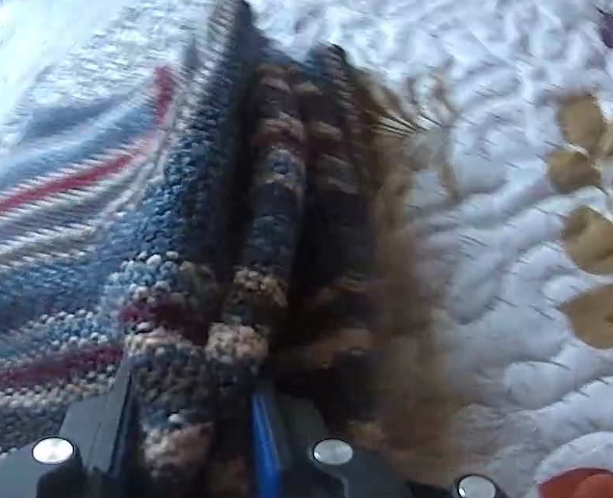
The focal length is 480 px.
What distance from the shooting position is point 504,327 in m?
0.153

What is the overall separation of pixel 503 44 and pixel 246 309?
166mm

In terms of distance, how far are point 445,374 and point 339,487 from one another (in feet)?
0.315

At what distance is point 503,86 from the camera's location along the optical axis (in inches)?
7.21

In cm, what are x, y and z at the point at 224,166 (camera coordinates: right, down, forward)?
(-2.3, -2.4, 13.6)

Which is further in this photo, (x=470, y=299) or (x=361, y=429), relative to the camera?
(x=470, y=299)

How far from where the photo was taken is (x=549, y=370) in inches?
5.50

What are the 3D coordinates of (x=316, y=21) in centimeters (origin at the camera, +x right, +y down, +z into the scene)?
(1.1, -13.4, 26.3)

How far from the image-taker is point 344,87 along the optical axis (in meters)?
0.207

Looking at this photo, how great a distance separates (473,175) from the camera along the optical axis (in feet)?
0.587

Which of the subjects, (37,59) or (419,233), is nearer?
(419,233)

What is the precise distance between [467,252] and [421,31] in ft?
0.383

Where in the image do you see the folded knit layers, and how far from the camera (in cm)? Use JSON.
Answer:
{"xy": [191, 360], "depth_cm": 10.0}

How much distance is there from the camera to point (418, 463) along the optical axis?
150mm

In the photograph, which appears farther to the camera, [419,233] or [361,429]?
[419,233]

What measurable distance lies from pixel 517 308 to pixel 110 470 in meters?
0.135

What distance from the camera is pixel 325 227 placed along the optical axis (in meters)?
0.159

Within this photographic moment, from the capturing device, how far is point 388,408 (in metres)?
0.163
